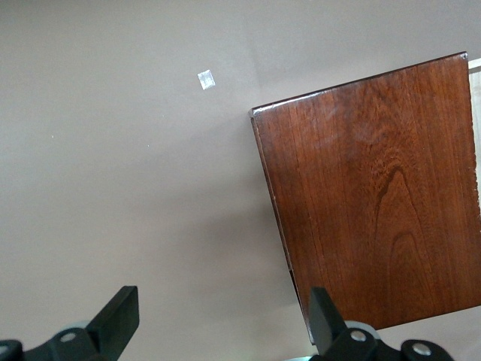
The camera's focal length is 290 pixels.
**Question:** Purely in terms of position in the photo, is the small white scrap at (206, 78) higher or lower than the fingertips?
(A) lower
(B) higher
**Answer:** B

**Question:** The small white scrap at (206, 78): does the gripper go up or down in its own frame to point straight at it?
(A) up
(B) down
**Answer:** A

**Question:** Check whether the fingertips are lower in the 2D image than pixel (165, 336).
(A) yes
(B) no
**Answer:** B

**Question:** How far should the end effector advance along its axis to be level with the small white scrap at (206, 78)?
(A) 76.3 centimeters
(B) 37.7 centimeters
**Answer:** B

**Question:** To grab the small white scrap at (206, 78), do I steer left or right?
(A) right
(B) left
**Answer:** B

